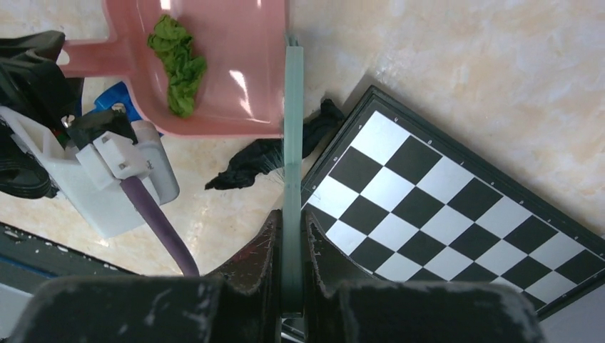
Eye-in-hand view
Operator: How far does the camera sit from point (313, 151)? Round it.
Robot: Roughly 29 cm.
Operator: How far is point (110, 74) from me, looking through this camera? Round it.
Robot: Roughly 24 cm.
Operator: How far is point (316, 40) from where the picture was taken? Round it.
Robot: Roughly 25 cm.
